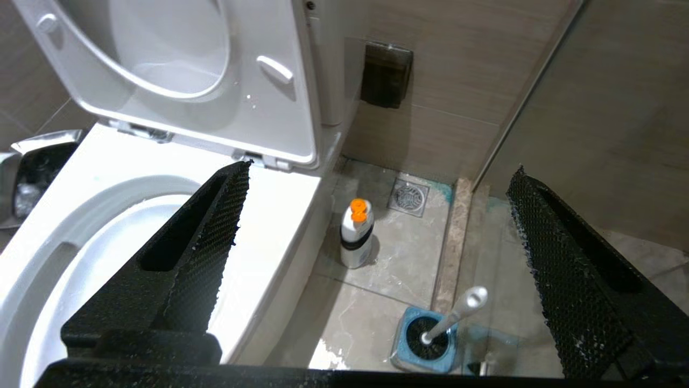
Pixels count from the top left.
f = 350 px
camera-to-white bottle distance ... 64.4 centimetres
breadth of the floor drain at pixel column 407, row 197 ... 9.5 centimetres
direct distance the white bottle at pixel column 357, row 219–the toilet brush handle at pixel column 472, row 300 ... 27.2 centimetres
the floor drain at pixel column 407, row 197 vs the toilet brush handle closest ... the toilet brush handle
